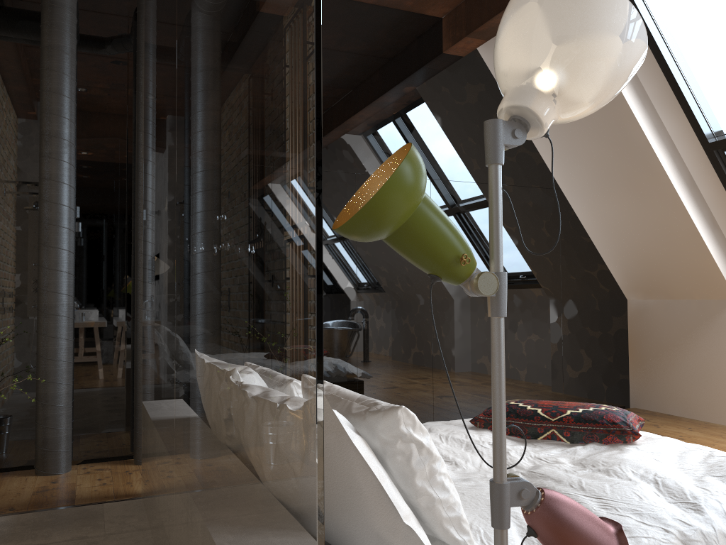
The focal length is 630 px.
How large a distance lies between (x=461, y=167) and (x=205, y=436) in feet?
13.6

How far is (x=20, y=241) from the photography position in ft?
12.9

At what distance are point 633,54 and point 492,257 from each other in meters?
0.41

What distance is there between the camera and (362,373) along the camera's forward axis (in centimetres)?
483

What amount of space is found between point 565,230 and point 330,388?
4207mm

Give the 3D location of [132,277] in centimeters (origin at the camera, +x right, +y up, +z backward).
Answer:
(-154, -3, -419)

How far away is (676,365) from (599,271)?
3.40ft

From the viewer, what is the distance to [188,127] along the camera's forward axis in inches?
71.7

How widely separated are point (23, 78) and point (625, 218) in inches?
182

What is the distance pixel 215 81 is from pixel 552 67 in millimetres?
767

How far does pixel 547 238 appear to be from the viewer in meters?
5.58

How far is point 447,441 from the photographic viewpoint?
8.98 ft

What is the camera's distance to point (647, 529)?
1.79m

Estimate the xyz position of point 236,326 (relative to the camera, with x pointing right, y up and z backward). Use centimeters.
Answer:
(-24, -10, -120)

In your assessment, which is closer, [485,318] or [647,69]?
[647,69]

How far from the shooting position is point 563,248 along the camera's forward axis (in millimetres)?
5652

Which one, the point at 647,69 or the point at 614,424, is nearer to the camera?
the point at 614,424

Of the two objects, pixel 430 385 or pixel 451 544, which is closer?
pixel 451 544

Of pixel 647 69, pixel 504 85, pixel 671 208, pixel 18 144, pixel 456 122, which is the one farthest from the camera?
pixel 456 122

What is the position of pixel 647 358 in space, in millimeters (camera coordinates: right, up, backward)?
(2585, -782, -5709)

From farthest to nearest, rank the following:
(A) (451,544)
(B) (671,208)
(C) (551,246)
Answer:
1. (C) (551,246)
2. (B) (671,208)
3. (A) (451,544)

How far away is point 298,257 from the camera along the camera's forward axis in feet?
2.78

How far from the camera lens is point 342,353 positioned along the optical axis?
4767 millimetres
